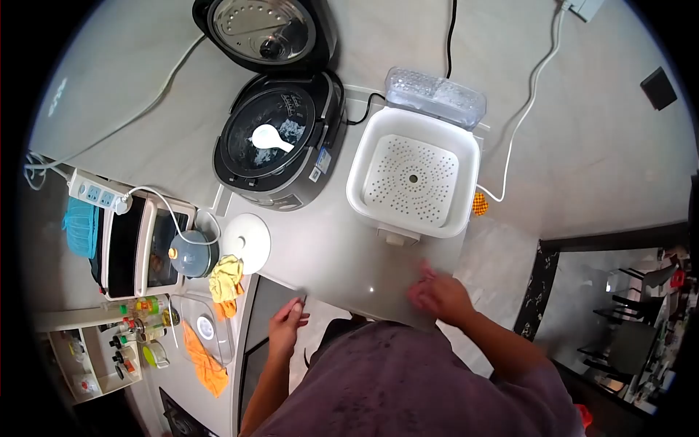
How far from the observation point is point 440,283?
1.510ft

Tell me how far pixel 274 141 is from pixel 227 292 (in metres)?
0.430

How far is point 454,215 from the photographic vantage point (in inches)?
17.64

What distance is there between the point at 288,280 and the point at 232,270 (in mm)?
169

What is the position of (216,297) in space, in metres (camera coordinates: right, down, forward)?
(-0.412, 0.198, 0.516)

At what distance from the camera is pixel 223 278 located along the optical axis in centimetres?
53.5

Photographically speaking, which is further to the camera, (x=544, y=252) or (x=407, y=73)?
(x=544, y=252)

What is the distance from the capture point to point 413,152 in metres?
0.492

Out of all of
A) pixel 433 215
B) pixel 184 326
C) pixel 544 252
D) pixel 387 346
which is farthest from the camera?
pixel 544 252

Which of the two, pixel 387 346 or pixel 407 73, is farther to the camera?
pixel 407 73

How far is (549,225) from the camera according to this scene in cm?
116.6

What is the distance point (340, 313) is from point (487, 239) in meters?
1.040

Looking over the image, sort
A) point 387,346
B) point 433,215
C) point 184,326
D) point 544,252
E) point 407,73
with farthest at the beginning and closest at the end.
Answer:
point 544,252 > point 184,326 > point 433,215 > point 407,73 > point 387,346

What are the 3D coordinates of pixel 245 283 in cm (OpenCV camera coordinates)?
(-34.4, 16.2, 58.1)

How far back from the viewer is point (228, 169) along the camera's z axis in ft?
1.349

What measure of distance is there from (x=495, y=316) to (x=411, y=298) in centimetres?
114.4

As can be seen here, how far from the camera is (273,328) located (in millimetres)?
435

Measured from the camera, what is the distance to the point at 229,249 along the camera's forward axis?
58.4 centimetres

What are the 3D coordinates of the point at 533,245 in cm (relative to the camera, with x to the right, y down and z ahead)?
(121.0, 12.2, 124.5)

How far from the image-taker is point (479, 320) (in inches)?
15.69

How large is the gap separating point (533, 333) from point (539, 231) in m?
0.756

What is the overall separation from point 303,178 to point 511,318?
5.098ft
